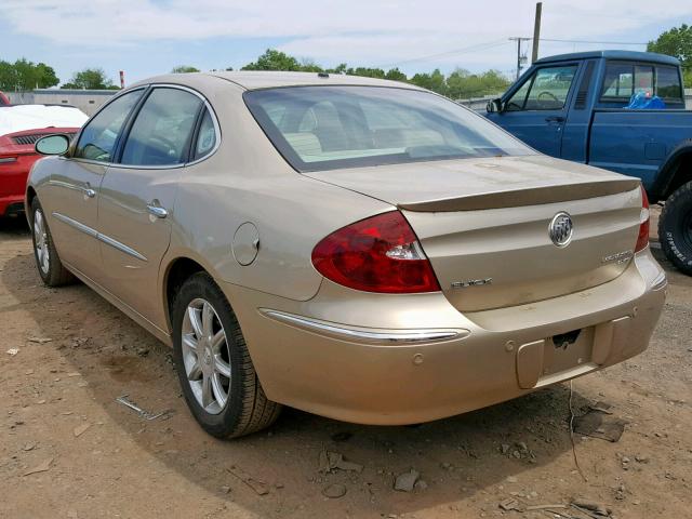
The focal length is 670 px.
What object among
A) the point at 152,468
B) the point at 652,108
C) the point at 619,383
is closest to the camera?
the point at 152,468

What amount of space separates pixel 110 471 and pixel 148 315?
963 mm

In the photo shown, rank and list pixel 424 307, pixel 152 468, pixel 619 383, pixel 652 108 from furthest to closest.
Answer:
pixel 652 108 → pixel 619 383 → pixel 152 468 → pixel 424 307

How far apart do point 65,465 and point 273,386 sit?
100 centimetres

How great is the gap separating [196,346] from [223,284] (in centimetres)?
57

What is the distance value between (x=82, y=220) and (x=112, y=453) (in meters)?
1.78

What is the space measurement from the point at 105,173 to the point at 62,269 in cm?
165

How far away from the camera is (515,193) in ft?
7.91

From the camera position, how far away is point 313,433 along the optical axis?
3039 millimetres

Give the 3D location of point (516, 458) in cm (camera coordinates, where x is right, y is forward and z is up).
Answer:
(71, 281, -83)

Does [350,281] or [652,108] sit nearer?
[350,281]

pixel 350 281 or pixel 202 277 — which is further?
pixel 202 277

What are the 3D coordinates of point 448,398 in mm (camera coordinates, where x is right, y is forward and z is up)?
(353, 2328, -480)

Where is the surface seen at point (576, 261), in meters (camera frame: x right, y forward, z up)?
(0.88, 2.58, -0.01)

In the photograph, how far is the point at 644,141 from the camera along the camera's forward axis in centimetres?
627

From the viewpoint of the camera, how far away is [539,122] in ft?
24.1

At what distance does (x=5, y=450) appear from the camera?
2.92 metres

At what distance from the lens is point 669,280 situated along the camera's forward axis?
579 cm

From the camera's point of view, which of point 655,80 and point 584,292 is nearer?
point 584,292

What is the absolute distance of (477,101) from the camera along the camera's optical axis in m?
20.1

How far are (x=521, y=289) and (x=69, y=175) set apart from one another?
3.20m

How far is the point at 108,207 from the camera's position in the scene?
369 centimetres

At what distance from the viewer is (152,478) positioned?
2.70m
